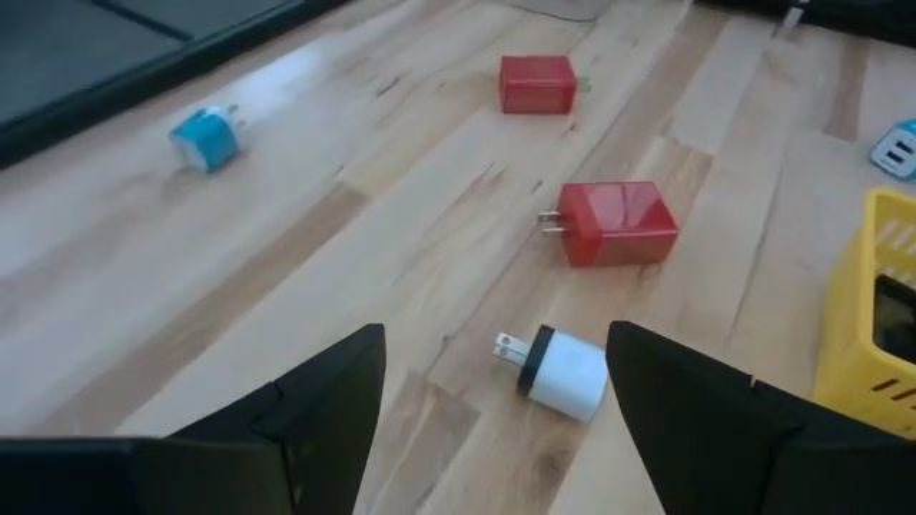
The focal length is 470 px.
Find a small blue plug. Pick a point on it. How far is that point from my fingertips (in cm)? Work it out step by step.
Where the fingertips would meet: at (504, 343), depth ~ 11.0 cm
Small blue plug: at (208, 139), depth ~ 30.4 cm
Ahead = object depth - fingertip depth = 30.4 - 11.0 = 19.4 cm
Right of the fingertips ~ -17.7 cm
Down from the fingertips ~ -10.0 cm
Total distance = sqrt(ahead**2 + right**2 + down**2) = sqrt(19.4**2 + (-17.7)**2 + (-10.0)**2) = 28.1 cm
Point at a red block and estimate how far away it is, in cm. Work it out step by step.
Position in the image: (537, 83)
Opposite edges: (498, 84), (577, 84)
Size in the image = 577 - 498 = 79 px
Physical size ~ 6.0 cm
Distance from the camera = focal length * physical size / size in the image = 470 * 6.0 / 79 = 35.7 cm
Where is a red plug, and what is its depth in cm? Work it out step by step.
Position in the image: (616, 222)
Opposite edges: (558, 224), (674, 224)
Size in the image = 674 - 558 = 116 px
Physical size ~ 6.4 cm
Distance from the camera = focal length * physical size / size in the image = 470 * 6.4 / 116 = 25.9 cm
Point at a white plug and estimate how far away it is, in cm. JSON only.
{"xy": [564, 374], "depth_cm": 19.8}
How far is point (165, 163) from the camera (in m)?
0.33
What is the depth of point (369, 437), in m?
0.09
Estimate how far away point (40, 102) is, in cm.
33.9
